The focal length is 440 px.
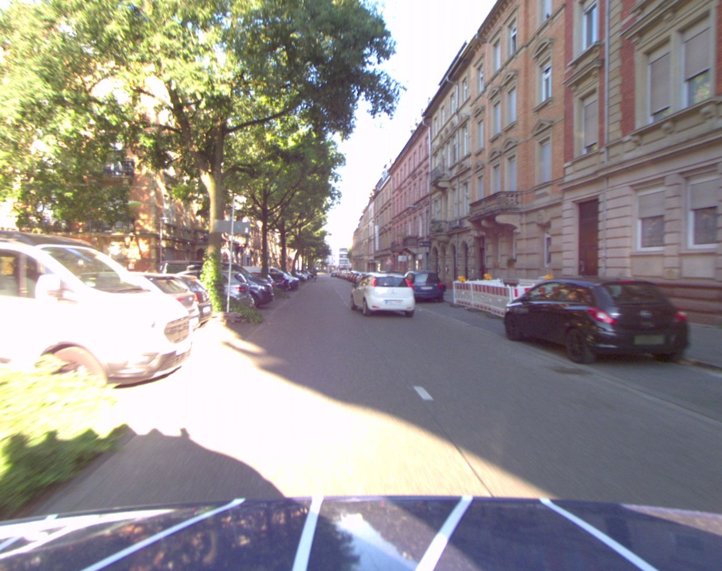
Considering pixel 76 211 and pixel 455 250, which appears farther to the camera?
pixel 455 250

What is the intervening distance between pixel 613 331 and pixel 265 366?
579cm

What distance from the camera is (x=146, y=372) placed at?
5040mm

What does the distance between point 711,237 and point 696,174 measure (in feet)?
5.37

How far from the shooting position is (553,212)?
19.0 metres

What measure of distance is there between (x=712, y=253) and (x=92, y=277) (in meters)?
13.8

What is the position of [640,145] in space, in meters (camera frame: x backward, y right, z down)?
(-13.75, 8.04, -4.13)

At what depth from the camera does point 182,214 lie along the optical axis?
1216 inches

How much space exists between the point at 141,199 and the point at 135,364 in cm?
2411

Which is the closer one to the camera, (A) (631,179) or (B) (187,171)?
(A) (631,179)

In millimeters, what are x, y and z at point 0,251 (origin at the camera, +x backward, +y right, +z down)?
(-4731, -4213, -395)

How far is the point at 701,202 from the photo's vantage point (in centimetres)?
1216

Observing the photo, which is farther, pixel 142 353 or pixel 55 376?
pixel 142 353

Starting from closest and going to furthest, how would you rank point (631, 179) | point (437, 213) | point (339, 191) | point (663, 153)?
point (663, 153) → point (631, 179) → point (339, 191) → point (437, 213)

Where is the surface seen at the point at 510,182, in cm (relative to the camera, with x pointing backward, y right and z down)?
(-2307, 738, -522)

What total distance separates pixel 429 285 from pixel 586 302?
1375cm

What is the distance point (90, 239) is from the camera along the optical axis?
24.6 metres

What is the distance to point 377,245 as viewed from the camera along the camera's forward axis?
247 feet

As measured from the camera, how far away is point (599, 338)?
296 inches

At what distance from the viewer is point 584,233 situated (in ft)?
57.6

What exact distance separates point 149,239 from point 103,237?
2.58 metres

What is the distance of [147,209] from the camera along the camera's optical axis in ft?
84.4

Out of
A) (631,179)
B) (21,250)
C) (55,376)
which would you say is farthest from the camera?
(631,179)
